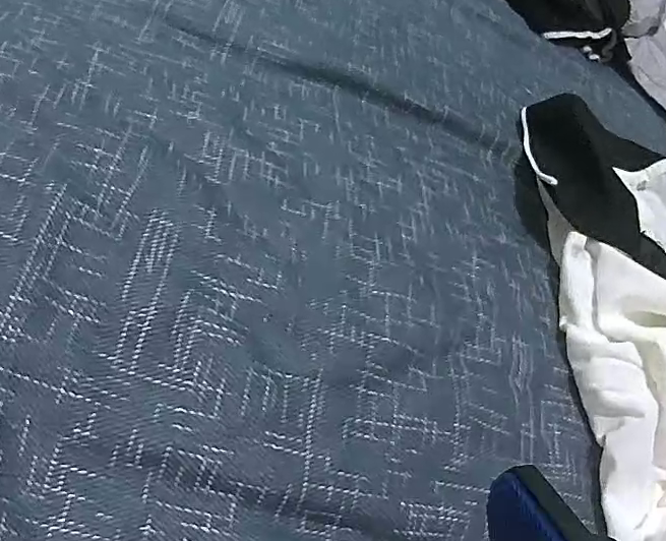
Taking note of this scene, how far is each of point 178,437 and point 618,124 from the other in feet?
1.41

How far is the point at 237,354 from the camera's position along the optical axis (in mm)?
175

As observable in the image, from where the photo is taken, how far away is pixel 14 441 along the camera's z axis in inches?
5.22

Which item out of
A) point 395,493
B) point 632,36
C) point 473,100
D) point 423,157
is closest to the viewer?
point 395,493

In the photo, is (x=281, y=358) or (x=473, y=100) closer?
(x=281, y=358)

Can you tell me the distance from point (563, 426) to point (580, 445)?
0.01 metres

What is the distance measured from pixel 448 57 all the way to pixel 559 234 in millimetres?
144

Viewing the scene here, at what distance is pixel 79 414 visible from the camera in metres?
0.14

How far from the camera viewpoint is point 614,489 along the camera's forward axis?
0.20m

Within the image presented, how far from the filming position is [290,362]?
0.596 feet

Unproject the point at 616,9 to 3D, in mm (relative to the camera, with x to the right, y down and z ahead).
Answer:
(279, -244, 521)

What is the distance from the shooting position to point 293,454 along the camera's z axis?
0.17 m

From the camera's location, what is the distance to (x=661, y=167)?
0.30 m

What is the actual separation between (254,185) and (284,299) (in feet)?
0.15

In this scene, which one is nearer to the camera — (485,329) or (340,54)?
(485,329)

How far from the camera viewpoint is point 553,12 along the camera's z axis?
0.51 meters

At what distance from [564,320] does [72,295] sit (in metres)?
0.19

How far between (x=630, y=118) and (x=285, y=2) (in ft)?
1.06

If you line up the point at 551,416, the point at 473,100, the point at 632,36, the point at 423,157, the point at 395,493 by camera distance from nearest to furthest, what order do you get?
the point at 395,493
the point at 551,416
the point at 423,157
the point at 473,100
the point at 632,36

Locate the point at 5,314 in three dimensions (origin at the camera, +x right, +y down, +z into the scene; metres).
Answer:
(-0.085, 0.012, 0.148)

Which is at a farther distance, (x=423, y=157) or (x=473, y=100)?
(x=473, y=100)

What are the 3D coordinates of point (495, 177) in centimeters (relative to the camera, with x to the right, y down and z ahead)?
(8.0, -4.5, 29.8)

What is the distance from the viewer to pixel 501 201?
0.29 meters
